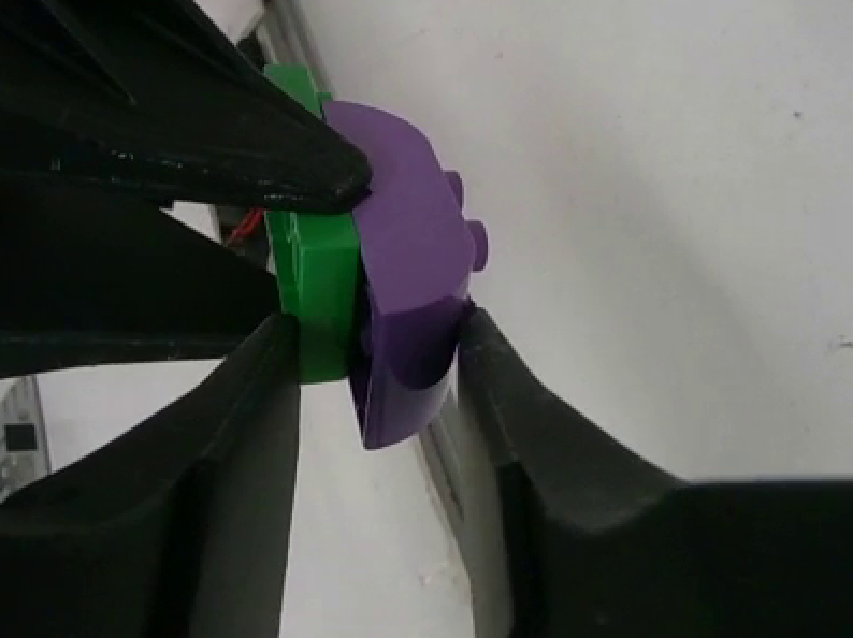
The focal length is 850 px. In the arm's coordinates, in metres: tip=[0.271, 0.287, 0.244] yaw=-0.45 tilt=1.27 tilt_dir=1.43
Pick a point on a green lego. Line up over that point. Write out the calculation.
Green lego: at (314, 250)
Where the gripper would land: (846, 384)
Gap right in the picture ~ 0.004 m
Gap up in the picture ~ 0.010 m
Picture right, in the arm's axes = (cos(yaw), sin(yaw)) = (cos(-0.45), sin(-0.45)) = (0.900, -0.435)
Picture up, in the arm's axes = (-sin(yaw), cos(yaw)) = (0.435, 0.900)
Move = gap right * picture right + gap up * picture up = 0.004 * (0.900, -0.435) + 0.010 * (0.435, 0.900) = (0.008, 0.007) m
Target = tip + move = (0.271, 0.287) + (0.008, 0.007) = (0.279, 0.294) m
Length of the move = sqrt(0.008**2 + 0.007**2) = 0.011 m
Already lined up (within 0.02 m)? 0.011 < 0.02, so yes
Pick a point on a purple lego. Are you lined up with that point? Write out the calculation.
Purple lego: at (420, 250)
Where the gripper would land: (846, 384)
Gap right in the picture ~ 0.015 m, ignoring height (the point only appears left of the landing spot because of the viewpoint)
Gap up in the picture ~ 0.010 m
Picture right, in the arm's axes = (cos(yaw), sin(yaw)) = (cos(-0.45), sin(-0.45)) = (0.900, -0.435)
Picture up, in the arm's axes = (-sin(yaw), cos(yaw)) = (0.435, 0.900)
Move = gap right * picture right + gap up * picture up = 0.015 * (0.900, -0.435) + 0.010 * (0.435, 0.900) = (0.018, 0.002) m
Target = tip + move = (0.271, 0.287) + (0.018, 0.002) = (0.289, 0.289) m
Length of the move = sqrt(0.018**2 + 0.002**2) = 0.018 m
Lined up (within 0.02 m)? 0.018 < 0.02, so yes
